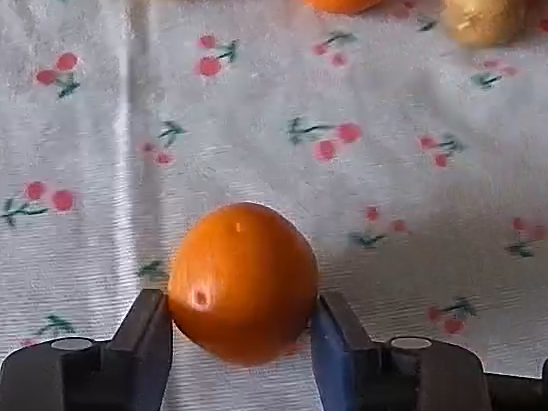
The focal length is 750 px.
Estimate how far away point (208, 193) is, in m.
0.20
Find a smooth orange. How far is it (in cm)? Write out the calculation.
Location: (243, 281)
Endpoints: (205, 349), (284, 217)
Apparent span = √((284 - 205)² + (349 - 217)²) = 154 px
True span ≈ 3.0 cm
Distance from the camera = focal length · true span / apparent span = 750 · 3.0 / 154 = 14.6 cm
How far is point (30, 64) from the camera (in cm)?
21.8
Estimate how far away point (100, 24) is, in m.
0.23
